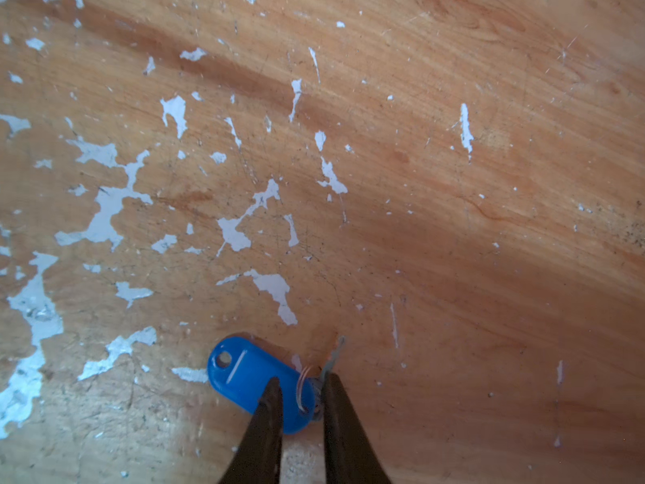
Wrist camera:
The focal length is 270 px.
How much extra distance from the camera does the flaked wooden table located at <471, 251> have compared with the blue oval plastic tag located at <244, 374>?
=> 4.4 centimetres
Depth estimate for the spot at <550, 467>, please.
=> 15.6 centimetres
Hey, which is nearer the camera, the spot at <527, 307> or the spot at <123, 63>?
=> the spot at <123, 63>
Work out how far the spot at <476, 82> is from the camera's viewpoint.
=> 17.3 centimetres
